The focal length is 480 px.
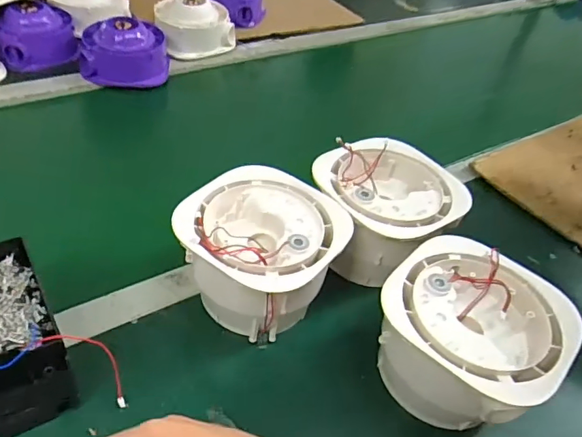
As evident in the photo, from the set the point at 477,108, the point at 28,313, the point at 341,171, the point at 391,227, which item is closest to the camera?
the point at 28,313

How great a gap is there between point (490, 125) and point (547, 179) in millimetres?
1101

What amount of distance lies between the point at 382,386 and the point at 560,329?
151 millimetres

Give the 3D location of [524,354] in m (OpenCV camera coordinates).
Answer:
(0.189, 0.111, 0.395)

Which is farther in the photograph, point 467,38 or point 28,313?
point 467,38

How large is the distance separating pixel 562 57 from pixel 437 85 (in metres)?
0.473

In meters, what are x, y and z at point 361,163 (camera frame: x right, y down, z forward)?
(0.074, -0.058, 0.522)

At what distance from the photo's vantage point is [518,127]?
162.9 cm

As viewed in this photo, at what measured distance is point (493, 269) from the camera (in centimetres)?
42.6

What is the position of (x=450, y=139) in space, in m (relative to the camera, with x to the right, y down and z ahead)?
(0.610, -0.301, 1.911)

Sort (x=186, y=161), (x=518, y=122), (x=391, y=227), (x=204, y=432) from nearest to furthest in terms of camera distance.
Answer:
1. (x=204, y=432)
2. (x=391, y=227)
3. (x=186, y=161)
4. (x=518, y=122)

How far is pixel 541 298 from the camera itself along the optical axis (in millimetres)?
403

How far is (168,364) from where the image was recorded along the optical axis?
417 millimetres

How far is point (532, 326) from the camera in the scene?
0.399 meters

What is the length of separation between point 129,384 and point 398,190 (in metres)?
0.344

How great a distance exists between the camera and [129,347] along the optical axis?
41.9cm

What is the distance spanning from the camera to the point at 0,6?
28.69 inches

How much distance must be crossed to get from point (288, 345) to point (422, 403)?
0.128m

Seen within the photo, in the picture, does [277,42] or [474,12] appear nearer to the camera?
[277,42]

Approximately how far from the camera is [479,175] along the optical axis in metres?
0.703

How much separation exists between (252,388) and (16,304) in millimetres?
211

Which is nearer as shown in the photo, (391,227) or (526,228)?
(391,227)

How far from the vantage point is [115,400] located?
374mm
